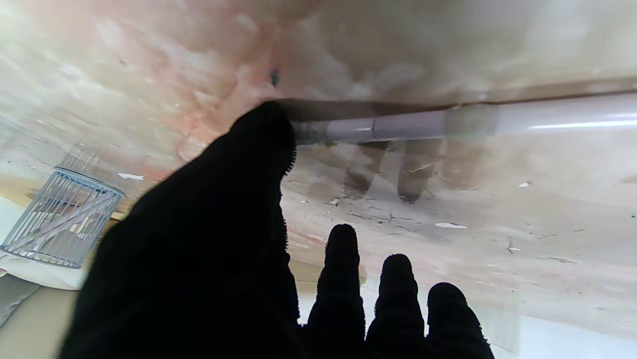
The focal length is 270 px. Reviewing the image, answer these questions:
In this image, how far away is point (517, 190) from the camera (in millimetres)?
110

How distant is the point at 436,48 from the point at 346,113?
36mm

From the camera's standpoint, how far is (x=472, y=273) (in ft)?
0.877

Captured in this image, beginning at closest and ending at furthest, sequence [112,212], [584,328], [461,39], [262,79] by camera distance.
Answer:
[461,39], [262,79], [112,212], [584,328]

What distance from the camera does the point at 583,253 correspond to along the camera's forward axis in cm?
15.1

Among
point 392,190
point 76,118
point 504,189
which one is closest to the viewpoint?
point 504,189

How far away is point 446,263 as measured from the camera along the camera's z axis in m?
0.257

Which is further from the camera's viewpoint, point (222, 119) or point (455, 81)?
point (222, 119)

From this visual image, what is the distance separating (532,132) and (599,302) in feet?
0.968

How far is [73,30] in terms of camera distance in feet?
0.302

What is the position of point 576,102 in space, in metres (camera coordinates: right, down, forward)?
(0.063, -0.020, 0.067)

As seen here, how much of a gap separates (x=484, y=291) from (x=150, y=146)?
39.9 cm

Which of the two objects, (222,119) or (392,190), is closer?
(222,119)

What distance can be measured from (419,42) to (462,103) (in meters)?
0.024

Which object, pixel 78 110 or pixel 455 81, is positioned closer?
pixel 455 81

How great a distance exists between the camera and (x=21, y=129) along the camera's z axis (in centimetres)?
22.1

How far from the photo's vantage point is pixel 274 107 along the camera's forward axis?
0.100 m

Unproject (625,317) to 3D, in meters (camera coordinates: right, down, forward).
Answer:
(0.327, 0.144, 0.284)

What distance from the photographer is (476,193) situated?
121mm

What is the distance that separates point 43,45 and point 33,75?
0.039 m

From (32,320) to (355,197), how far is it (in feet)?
2.884

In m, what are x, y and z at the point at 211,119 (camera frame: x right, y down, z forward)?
(-0.051, -0.029, 0.124)

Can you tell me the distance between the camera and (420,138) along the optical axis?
0.309ft
